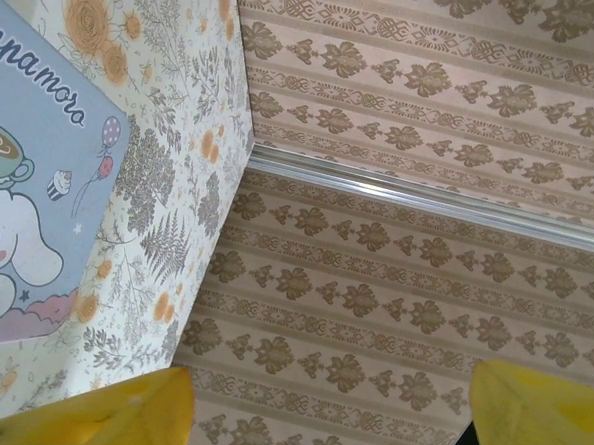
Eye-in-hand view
Input: Relative to the gripper, how far over to the left or right is the floral printed cloth at column 165, row 59 in metres? Number only. Positive means right.
Output: -0.163
Input: How far must I translate sideways so my jaws align with the green cup at column 16, row 167 in metres? Number only. Count right as positive.
Output: -0.128
Input: Suppose you drive the end effector forward by 0.2 metres. Would you still come up short of the floral printed cloth at column 165, row 59? (yes/no)
Output: Yes.
Input: Vertical offset of the floral printed cloth at column 165, row 59 w.r.t. gripper axis, end-effector frame. Measure in metres. Number only. Use signs: + is down.
Output: -0.066
Input: In the wrist-mounted camera's frame, is an up or a down shift needed to point at the green cup at column 16, row 167?
Output: up
